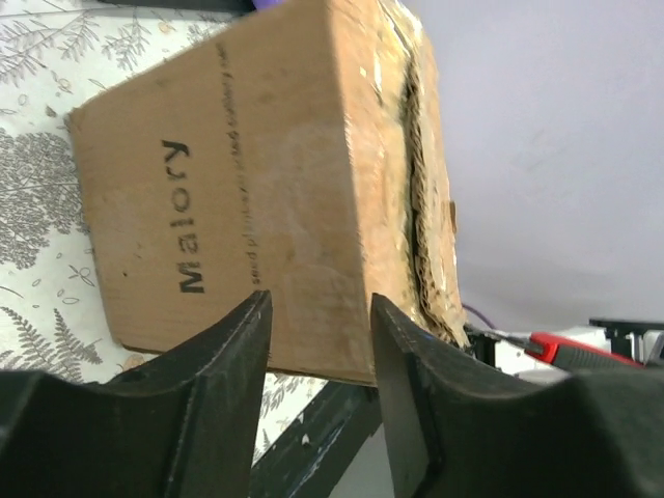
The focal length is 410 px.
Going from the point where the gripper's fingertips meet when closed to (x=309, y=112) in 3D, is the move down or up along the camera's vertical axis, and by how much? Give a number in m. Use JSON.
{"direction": "up", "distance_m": 0.073}

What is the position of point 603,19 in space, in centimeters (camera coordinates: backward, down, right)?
(-56.9, -33.0, 39.5)

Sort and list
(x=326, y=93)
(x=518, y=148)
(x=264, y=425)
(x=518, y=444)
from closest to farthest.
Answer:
(x=518, y=444) < (x=326, y=93) < (x=264, y=425) < (x=518, y=148)

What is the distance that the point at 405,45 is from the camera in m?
0.183

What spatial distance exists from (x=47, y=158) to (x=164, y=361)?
9.65 inches

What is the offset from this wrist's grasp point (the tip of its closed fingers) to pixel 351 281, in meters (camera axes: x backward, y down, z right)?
(-0.013, -0.007, 0.012)

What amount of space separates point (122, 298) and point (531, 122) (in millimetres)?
664

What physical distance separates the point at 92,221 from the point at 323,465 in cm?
37.4

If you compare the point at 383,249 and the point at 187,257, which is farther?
the point at 187,257

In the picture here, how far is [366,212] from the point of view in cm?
16.0

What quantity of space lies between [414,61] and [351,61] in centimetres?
5.1

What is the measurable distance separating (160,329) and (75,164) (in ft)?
0.427

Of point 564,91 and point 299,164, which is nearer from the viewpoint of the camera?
point 299,164

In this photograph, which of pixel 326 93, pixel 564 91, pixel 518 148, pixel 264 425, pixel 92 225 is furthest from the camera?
pixel 518 148

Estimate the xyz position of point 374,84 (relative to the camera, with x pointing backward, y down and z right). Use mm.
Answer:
(-166, -69, 20)

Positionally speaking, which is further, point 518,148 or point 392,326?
point 518,148

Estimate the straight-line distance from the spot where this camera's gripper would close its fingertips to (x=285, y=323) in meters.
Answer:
0.044

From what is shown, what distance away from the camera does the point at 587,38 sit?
58.6cm

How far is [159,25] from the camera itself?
33.1 centimetres

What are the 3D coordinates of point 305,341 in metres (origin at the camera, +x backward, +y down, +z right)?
(-0.183, 0.040, -0.008)

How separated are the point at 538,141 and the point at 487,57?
162 millimetres

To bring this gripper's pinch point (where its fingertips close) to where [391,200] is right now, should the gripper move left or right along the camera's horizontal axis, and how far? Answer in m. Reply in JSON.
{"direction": "right", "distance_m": 0.031}

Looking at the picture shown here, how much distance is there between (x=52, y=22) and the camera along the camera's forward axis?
0.268 m

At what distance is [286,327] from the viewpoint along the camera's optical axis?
7.43 inches

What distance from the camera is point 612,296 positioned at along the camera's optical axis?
696 mm

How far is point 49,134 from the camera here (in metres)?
0.263

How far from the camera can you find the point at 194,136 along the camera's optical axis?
0.655ft
